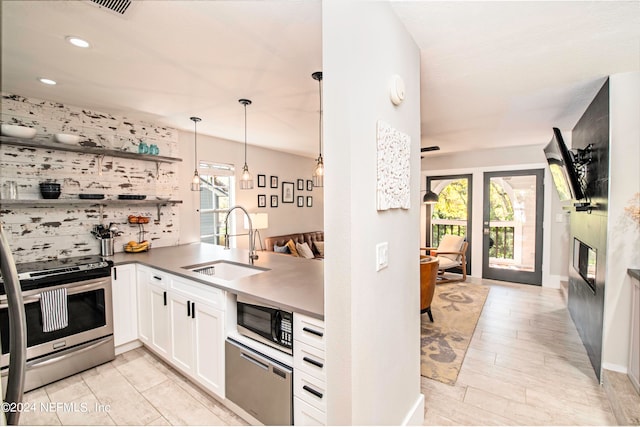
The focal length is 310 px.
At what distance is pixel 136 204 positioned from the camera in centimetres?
374

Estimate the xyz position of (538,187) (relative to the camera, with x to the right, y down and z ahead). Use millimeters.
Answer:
(3639, -433, 5199)

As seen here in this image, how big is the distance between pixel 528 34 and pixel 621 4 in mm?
407

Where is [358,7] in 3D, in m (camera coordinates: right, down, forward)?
(0.17, -0.88, 1.34)

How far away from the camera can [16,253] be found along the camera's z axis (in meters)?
2.88

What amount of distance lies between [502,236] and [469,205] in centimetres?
77

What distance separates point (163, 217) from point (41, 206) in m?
1.23

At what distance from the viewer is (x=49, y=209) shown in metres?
3.08

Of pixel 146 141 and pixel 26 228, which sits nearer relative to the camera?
pixel 26 228

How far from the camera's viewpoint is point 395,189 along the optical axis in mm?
1648

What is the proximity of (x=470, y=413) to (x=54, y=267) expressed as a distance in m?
3.52

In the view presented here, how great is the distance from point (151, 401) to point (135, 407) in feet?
0.33

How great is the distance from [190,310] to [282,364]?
94 cm

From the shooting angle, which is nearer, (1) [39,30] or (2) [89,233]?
(1) [39,30]

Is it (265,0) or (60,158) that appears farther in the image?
(60,158)

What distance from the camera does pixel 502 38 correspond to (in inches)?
76.3

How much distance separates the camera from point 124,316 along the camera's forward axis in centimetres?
296

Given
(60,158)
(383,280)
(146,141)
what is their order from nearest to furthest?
(383,280), (60,158), (146,141)

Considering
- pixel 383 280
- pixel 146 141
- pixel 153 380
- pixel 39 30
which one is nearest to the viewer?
pixel 383 280

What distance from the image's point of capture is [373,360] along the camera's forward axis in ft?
4.95

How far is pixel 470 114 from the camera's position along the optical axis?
3.45m

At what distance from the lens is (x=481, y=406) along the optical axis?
7.38 feet

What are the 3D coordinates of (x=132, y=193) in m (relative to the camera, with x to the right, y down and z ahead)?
(-2.24, -0.24, 3.73)
